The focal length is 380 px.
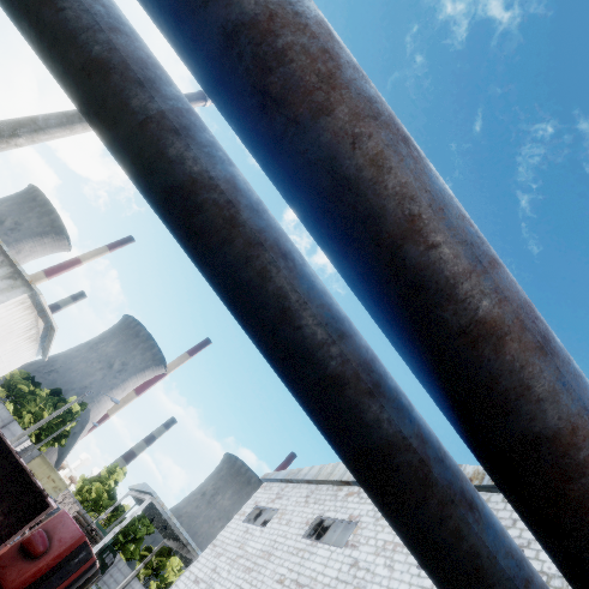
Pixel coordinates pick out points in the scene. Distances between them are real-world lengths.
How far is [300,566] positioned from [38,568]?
10.2 meters

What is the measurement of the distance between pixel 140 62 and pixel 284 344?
6.02ft

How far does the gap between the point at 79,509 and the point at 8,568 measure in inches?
855

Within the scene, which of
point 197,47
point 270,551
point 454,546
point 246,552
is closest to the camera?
point 197,47

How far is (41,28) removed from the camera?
2.24 m

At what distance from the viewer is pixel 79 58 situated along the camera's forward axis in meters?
2.20

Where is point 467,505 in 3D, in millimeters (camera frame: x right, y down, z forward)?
(1039, 1255, 2252)

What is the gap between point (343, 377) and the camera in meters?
2.20

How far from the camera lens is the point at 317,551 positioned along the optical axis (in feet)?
46.4

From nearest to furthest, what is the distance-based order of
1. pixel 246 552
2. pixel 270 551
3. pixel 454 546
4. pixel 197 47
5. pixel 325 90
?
pixel 325 90
pixel 197 47
pixel 454 546
pixel 270 551
pixel 246 552

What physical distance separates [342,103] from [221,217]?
1046 mm

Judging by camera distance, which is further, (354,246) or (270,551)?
(270,551)

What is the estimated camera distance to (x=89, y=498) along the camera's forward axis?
62802 millimetres

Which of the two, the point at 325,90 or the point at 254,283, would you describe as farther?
the point at 254,283

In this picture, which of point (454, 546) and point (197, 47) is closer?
point (197, 47)

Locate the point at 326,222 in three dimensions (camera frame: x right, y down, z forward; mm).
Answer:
(131, -283, 1479)

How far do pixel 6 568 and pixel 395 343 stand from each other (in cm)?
2069

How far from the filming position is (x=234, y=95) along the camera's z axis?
1.48 metres

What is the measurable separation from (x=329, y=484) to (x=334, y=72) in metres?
18.9

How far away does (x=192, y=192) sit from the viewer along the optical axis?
2199mm

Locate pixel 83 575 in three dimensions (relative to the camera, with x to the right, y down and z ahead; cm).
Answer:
(-869, 1164, 1709)

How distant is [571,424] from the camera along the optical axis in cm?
136

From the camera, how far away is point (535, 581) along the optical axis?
2316 millimetres
